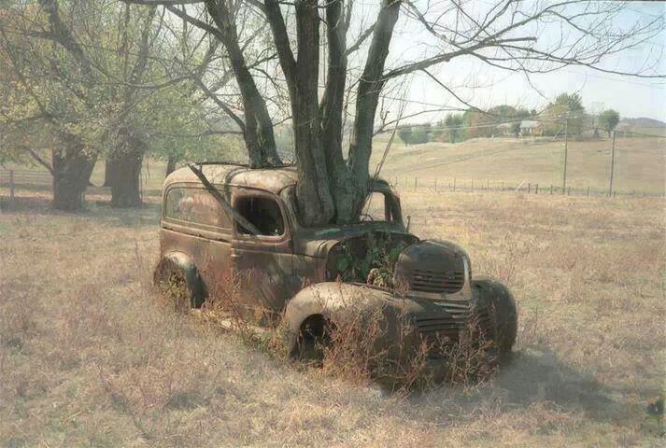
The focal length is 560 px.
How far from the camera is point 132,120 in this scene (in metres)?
12.2

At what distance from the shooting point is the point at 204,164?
711 cm

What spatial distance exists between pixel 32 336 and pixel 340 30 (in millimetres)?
4736

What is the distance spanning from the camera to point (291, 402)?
14.8 feet

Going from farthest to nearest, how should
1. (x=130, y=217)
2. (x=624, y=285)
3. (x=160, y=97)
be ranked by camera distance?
(x=130, y=217), (x=160, y=97), (x=624, y=285)

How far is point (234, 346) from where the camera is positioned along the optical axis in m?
5.66

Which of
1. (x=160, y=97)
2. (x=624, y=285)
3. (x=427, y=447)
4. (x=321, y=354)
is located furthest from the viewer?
(x=160, y=97)

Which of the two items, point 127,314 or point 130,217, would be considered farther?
point 130,217

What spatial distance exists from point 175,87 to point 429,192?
35.0 meters

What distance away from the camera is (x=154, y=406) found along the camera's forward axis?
4316 millimetres

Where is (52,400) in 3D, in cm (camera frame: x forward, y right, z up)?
(452, -227, -144)

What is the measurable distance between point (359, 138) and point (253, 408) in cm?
319

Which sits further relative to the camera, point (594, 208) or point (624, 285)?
point (594, 208)

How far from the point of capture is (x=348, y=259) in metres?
5.40

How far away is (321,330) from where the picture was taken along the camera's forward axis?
551 cm

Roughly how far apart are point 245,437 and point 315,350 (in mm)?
1493

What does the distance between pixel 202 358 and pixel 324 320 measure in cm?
124

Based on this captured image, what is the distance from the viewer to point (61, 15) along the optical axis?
10.3 meters

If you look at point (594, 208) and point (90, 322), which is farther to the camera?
point (594, 208)

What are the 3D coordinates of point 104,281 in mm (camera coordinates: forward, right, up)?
(8820, -3626, -910)

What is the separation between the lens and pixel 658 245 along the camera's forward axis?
1453cm

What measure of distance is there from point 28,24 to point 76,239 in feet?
17.0

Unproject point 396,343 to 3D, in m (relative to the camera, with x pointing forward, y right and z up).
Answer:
(4.48, 0.51, -0.96)
